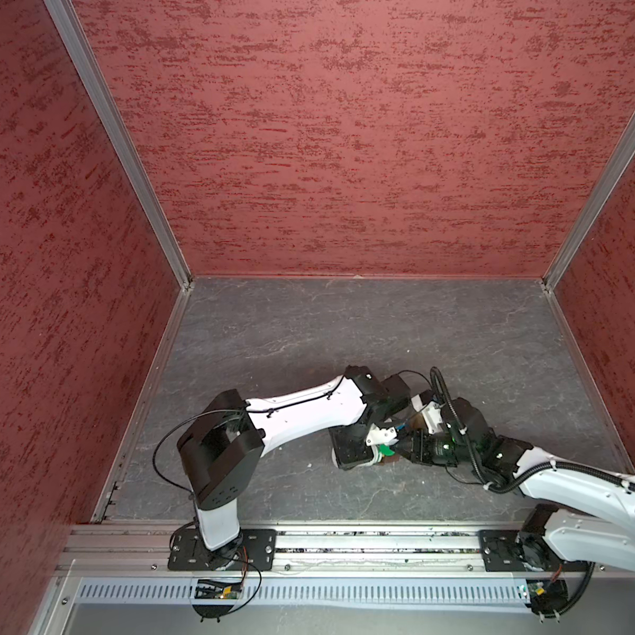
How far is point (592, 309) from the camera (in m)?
1.07
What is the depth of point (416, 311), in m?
1.16
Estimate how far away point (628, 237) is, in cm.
93.4
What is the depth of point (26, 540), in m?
0.67
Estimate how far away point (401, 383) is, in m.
0.70
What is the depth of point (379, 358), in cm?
105.2
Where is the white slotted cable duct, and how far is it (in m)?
(169, 593), 0.721 m
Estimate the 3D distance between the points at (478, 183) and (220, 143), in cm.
65.5
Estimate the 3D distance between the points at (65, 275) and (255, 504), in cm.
60.4
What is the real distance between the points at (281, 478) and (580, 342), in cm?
92.3
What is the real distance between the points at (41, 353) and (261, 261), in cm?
64.8
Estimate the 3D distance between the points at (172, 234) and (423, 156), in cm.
75.8
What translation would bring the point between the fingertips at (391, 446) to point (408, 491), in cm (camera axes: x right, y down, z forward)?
3.7, 10.3, 1.3
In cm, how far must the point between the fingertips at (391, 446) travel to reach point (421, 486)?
11.8
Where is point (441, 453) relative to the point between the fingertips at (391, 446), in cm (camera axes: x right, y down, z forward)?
8.3, -2.0, -9.9
